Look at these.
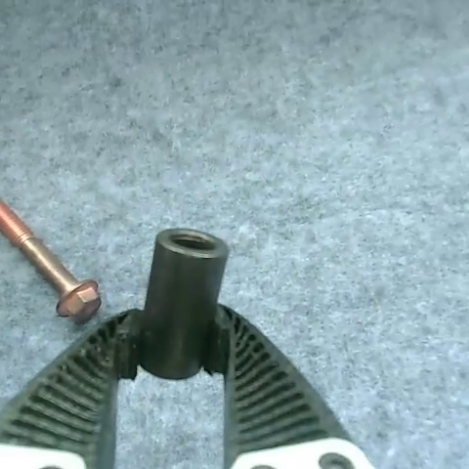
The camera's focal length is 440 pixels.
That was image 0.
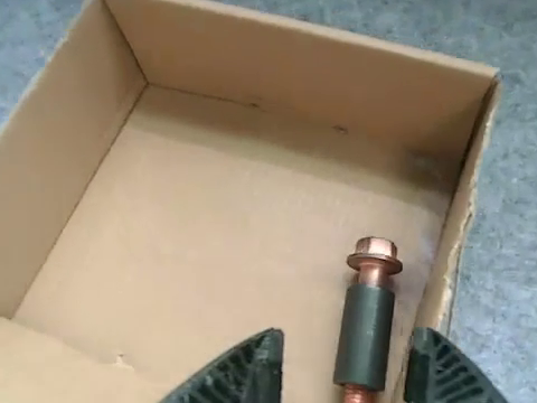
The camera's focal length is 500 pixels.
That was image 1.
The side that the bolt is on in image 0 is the left.
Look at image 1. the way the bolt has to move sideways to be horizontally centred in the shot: left.
